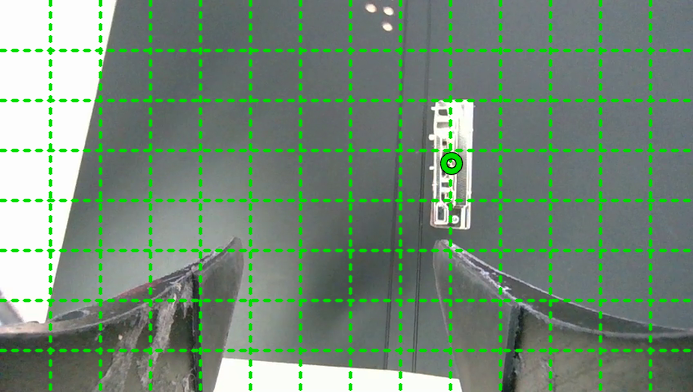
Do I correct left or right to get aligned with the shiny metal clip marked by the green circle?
right
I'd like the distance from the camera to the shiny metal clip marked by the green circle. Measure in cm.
approximately 26.2 cm
